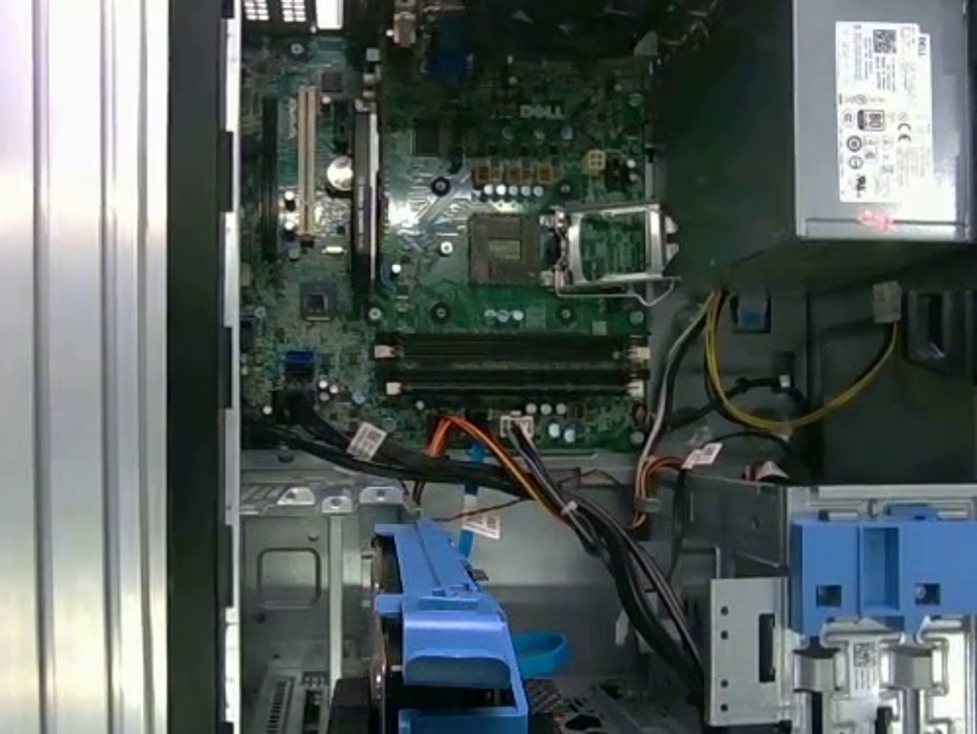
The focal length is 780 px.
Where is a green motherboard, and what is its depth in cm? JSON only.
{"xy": [514, 142], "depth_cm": 46.5}
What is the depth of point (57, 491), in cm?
46.2
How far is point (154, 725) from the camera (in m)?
0.461
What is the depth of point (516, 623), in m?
0.482
